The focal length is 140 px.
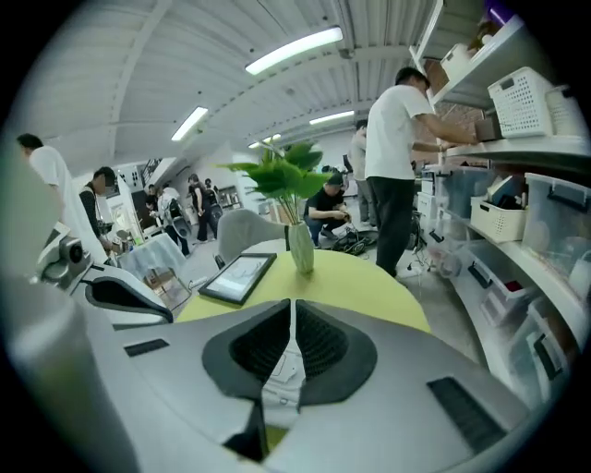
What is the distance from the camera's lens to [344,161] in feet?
15.585

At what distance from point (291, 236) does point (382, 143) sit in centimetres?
77.4

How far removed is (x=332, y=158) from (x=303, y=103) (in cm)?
239.5

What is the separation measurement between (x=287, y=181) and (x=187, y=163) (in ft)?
21.643

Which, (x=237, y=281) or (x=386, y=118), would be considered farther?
(x=386, y=118)

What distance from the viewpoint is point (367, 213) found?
2.256m

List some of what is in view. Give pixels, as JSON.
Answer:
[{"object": "pack", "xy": [281, 387]}]

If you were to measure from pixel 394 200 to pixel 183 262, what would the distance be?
76.57 inches

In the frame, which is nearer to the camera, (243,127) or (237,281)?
(237,281)

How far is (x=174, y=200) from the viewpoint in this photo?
218.2 centimetres

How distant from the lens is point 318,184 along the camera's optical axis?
257 mm

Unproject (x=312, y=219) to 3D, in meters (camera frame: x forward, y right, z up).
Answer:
(1.702, 0.211, 0.166)

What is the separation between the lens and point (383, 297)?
0.731ft

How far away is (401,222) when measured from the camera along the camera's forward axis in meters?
0.689

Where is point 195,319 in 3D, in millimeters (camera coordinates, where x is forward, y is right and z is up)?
(235, -219, -189)

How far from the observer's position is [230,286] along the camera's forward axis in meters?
0.320

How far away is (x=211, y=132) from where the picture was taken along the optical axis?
303.6cm

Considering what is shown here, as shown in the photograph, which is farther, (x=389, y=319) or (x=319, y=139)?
(x=319, y=139)
